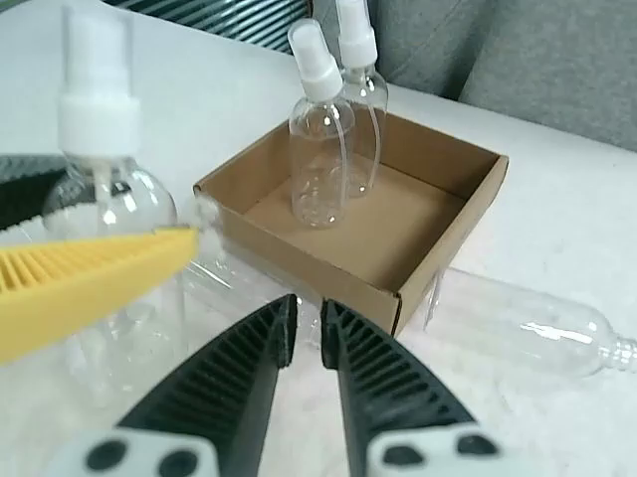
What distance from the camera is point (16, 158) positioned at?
0.517 feet

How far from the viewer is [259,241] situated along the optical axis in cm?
29.1

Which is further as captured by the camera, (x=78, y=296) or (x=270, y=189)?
(x=270, y=189)

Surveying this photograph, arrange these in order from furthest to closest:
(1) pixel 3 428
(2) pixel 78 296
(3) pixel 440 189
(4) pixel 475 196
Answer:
(3) pixel 440 189 → (4) pixel 475 196 → (1) pixel 3 428 → (2) pixel 78 296

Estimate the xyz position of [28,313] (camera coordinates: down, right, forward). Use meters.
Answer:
(0.019, -0.074, 0.112)

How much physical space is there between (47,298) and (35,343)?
0.01 metres

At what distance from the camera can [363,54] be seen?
292mm

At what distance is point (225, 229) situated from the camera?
0.31 m

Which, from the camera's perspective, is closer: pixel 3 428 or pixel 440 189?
pixel 3 428

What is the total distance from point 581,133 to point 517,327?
259 millimetres

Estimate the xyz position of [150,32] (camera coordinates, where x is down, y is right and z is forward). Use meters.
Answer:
(-0.263, -0.224, 0.572)

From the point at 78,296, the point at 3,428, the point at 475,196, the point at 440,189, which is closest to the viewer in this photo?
the point at 78,296

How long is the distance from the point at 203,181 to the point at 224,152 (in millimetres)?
114

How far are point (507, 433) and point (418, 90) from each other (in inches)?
14.78

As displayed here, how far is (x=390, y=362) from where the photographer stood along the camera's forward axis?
10.3cm

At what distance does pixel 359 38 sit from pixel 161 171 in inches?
8.00

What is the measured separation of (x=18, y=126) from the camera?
1.386 ft

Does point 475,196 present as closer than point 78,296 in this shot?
No

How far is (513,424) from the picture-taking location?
0.814 ft

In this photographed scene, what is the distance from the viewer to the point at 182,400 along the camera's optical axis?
8.8cm

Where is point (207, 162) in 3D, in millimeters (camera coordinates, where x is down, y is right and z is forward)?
(-67, -106, 396)

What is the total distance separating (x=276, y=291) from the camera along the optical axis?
1.003 feet

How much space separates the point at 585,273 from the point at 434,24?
28.3cm
